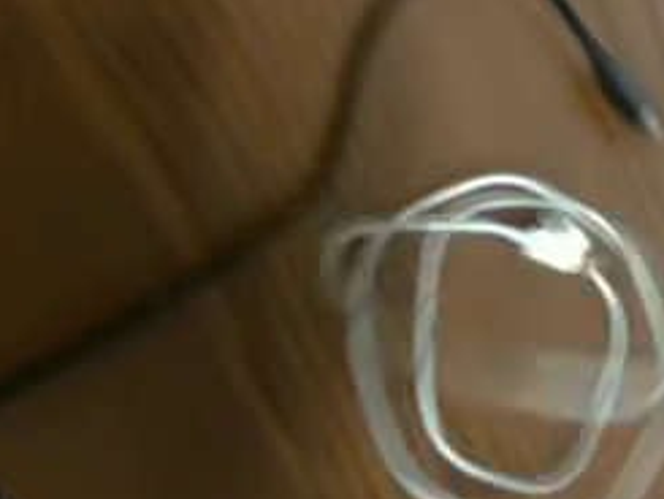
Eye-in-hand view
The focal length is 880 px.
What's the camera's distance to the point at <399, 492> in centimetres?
about 26.4 centimetres

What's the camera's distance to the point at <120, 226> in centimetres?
about 22.4 centimetres

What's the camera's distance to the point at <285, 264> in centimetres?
about 25.1 centimetres

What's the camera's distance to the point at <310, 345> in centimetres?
about 25.2 centimetres

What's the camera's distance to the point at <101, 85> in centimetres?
about 22.6 centimetres

